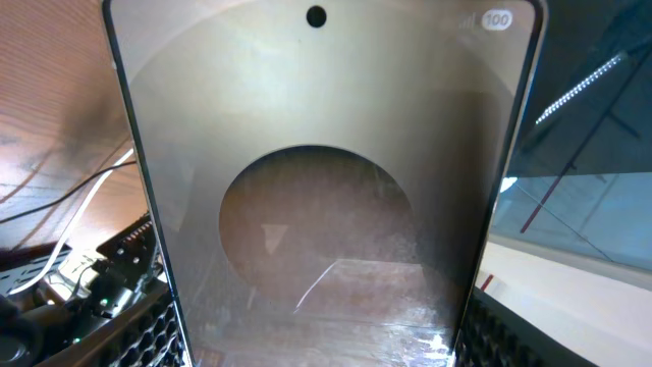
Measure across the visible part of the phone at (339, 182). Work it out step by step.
True span ≈ 7.8 cm
Edges: (144, 182), (499, 182)
Span in pixels = 499 − 144 = 355 px
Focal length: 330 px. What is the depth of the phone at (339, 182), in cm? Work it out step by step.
Depth = focal length × true span ÷ span in pixels = 330 × 7.8 ÷ 355 = 7.3 cm
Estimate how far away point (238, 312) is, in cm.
8.8
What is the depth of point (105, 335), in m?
0.065
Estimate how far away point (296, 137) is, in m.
0.069
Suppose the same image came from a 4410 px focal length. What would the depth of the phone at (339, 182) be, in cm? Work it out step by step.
Depth = focal length × true span ÷ span in pixels = 4410 × 7.8 ÷ 355 = 96.9 cm
